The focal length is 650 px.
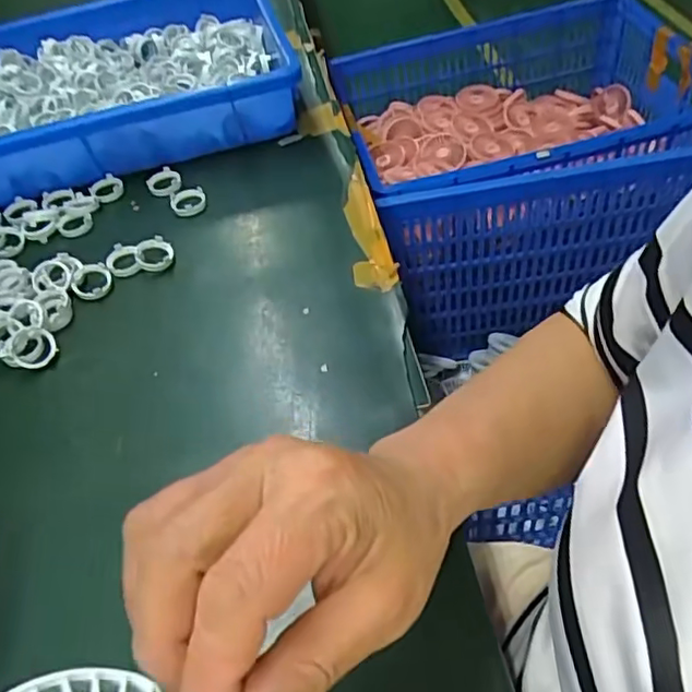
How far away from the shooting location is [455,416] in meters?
0.28

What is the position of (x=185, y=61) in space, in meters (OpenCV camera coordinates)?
(-0.145, -0.257, 0.586)

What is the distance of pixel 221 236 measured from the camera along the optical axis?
1.622ft

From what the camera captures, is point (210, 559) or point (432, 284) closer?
point (210, 559)

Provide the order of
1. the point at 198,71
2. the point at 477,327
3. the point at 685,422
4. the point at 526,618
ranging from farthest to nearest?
the point at 477,327 > the point at 198,71 > the point at 526,618 > the point at 685,422

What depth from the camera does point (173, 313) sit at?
442mm

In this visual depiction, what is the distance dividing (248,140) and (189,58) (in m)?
0.11

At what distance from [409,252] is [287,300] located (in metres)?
0.70

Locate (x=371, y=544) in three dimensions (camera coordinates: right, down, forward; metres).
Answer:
(0.008, 0.059, 0.192)

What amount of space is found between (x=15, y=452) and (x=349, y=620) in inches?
10.77

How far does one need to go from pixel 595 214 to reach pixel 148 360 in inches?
34.95

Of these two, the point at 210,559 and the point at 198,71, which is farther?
the point at 198,71

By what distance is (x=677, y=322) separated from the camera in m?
0.25

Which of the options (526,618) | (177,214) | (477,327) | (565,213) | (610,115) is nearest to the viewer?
(526,618)

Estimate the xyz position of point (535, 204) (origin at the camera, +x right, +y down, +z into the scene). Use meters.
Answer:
(0.312, -0.233, 1.069)

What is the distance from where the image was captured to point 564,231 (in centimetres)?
110.1

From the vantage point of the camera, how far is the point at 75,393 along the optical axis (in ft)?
1.32

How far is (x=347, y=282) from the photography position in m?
0.45

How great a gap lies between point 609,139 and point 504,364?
0.89 metres

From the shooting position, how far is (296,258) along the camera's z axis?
467 millimetres

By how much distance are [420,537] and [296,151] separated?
0.42 m

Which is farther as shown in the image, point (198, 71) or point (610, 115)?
point (610, 115)

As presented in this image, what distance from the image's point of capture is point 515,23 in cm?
136.4
